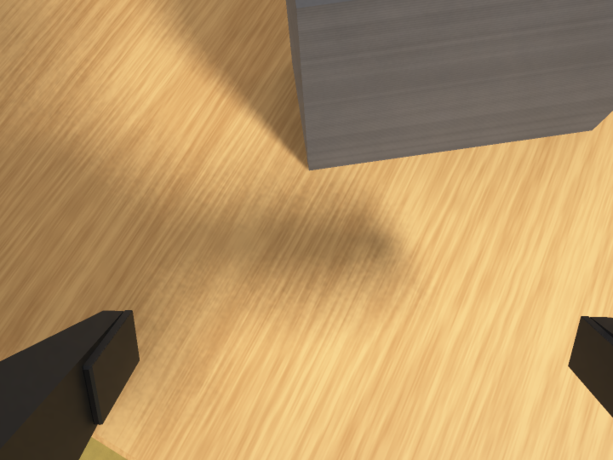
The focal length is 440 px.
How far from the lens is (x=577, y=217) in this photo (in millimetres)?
144

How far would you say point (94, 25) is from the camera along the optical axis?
0.18 meters

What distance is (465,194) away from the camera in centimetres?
14.8

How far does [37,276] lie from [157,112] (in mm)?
70

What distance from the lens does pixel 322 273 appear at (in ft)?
0.46

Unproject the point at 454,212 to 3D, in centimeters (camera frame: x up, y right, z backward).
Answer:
(0.6, 4.9, -14.6)

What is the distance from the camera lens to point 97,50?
0.571ft

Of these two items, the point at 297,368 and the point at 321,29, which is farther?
the point at 297,368

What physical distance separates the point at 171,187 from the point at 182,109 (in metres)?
0.03

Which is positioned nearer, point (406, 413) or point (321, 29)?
point (321, 29)

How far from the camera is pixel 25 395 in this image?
0.06 m

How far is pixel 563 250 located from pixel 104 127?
6.43 inches

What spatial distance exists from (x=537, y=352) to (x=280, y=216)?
3.49 inches

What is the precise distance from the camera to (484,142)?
151 mm

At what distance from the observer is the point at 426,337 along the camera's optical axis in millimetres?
133

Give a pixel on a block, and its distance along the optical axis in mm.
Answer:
(445, 74), 113 mm

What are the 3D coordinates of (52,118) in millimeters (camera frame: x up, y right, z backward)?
(41, -95, -164)

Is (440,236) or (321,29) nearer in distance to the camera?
(321,29)
